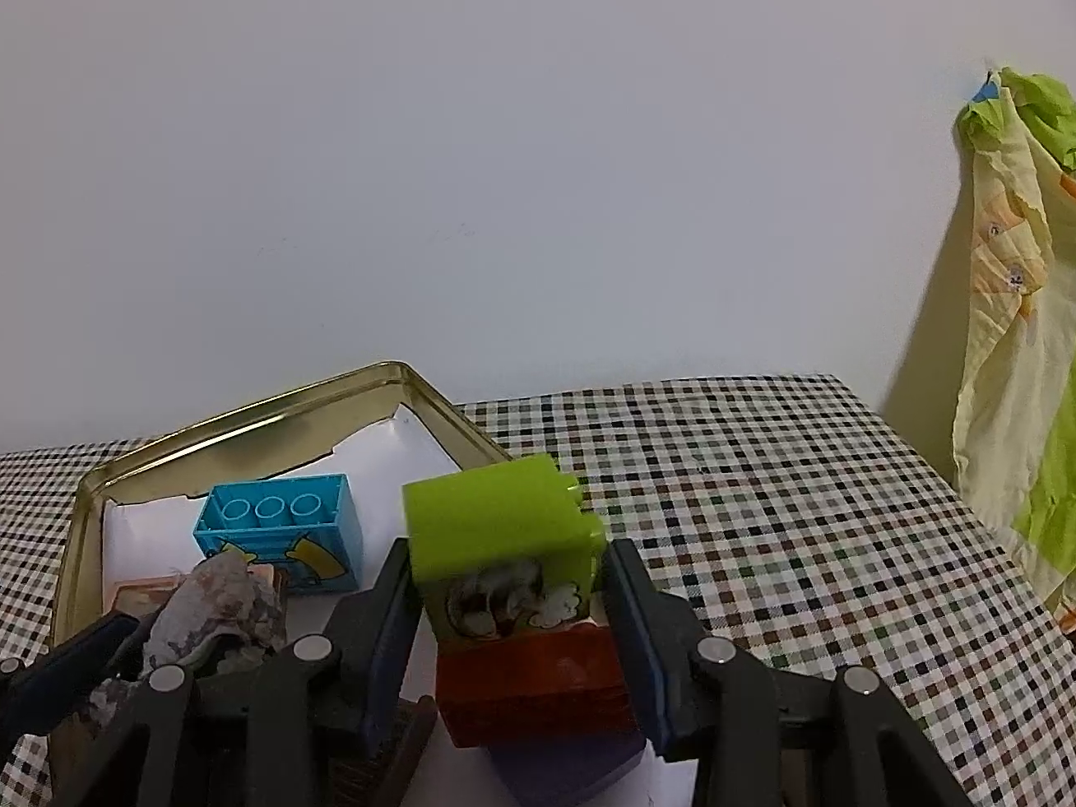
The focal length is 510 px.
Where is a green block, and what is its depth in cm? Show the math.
Pixel: (506, 546)
Opposite edges: (411, 570), (603, 530)
Apparent span = sqrt((603 - 411)**2 + (570 - 530)**2) = 196 px
True span ~ 4.1 cm
Distance from the camera = focal length * true span / apparent span = 510 * 4.1 / 196 = 10.7 cm
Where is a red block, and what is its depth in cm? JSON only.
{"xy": [538, 684], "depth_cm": 10.9}
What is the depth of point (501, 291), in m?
0.301
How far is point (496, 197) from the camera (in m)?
0.269
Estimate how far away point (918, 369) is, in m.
0.350
